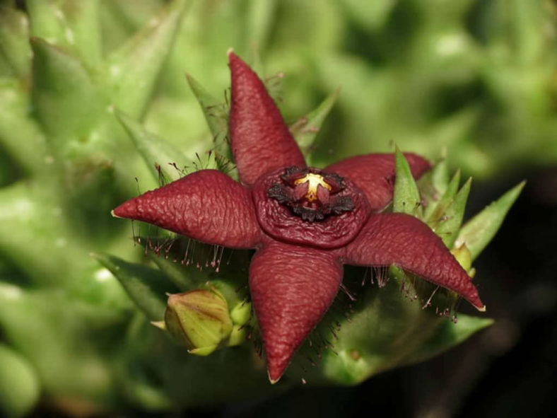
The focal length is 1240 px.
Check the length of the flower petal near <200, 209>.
It comes to about 1.4 centimeters.
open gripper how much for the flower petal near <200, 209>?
About 0.7 centimeters.
